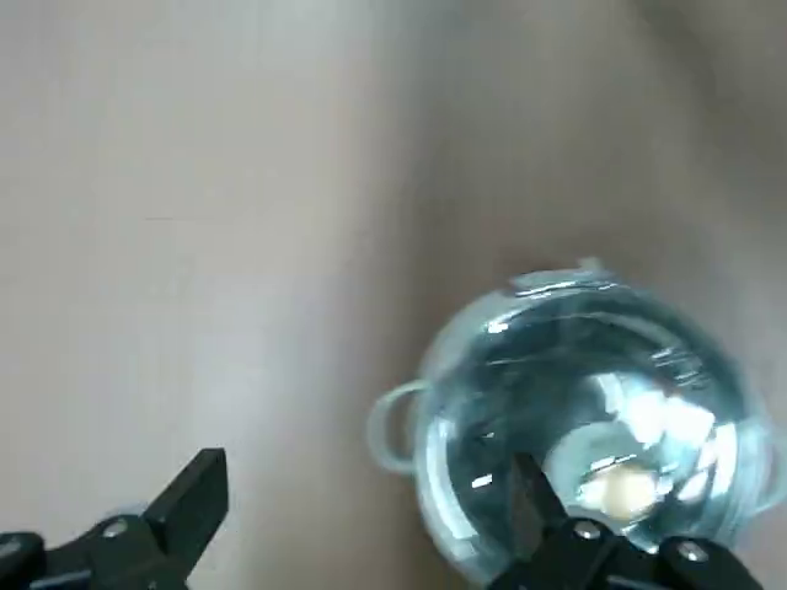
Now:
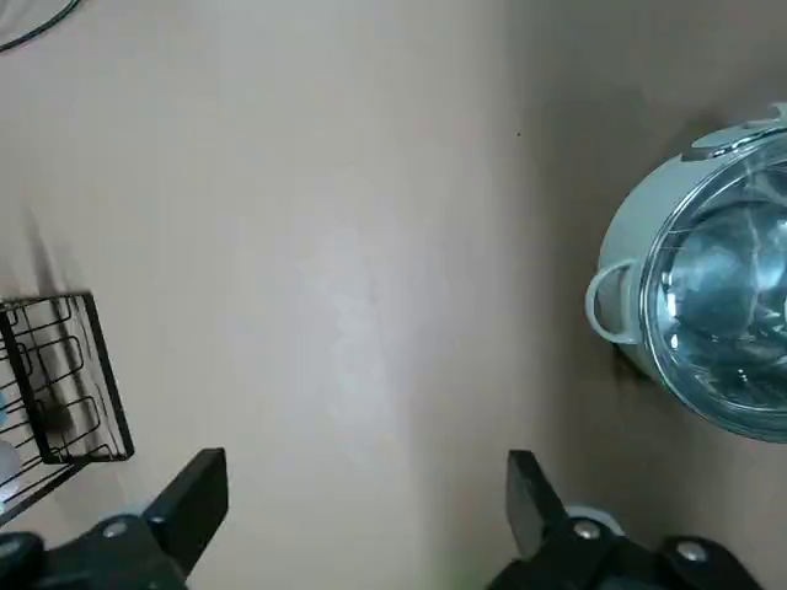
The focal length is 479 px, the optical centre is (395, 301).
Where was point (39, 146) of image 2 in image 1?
out of view
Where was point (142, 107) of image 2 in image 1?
out of view
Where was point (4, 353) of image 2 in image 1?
out of view
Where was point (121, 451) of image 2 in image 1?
out of view
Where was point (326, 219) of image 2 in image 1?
[164, 270]
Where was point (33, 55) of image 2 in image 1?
out of view
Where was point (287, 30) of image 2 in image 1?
[163, 73]
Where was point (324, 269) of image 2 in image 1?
[151, 322]
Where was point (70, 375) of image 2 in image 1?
out of view
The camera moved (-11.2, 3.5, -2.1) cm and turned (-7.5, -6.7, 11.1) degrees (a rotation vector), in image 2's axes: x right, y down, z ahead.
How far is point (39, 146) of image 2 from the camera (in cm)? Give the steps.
Match in image 1: out of view, so can't triangulate
Depth ≈ 55.9 cm
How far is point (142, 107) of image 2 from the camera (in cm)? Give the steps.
Match in image 1: out of view, so can't triangulate
Depth ≈ 53.1 cm
